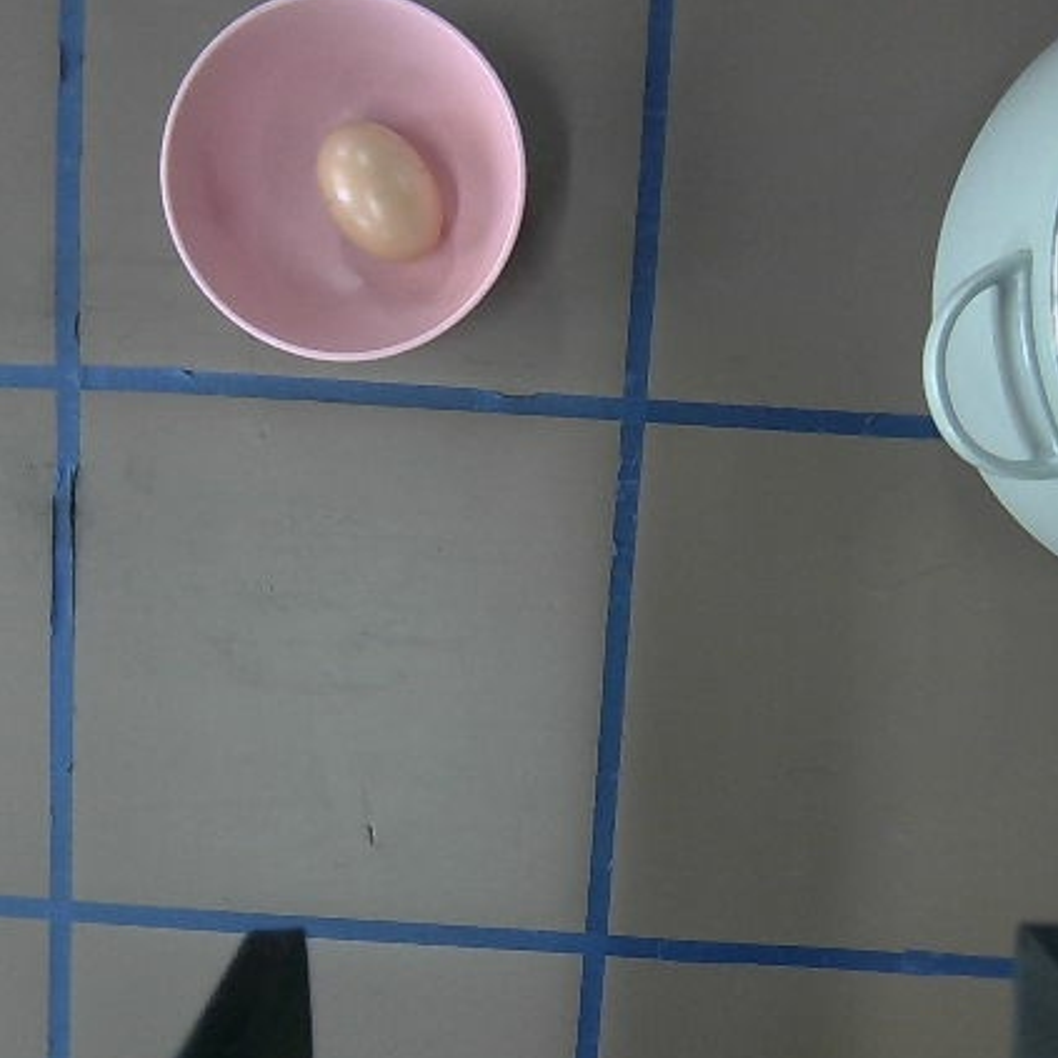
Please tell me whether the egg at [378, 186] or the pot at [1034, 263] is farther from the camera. the egg
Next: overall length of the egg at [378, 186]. approximately 0.059 meters
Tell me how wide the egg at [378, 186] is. approximately 0.042 meters
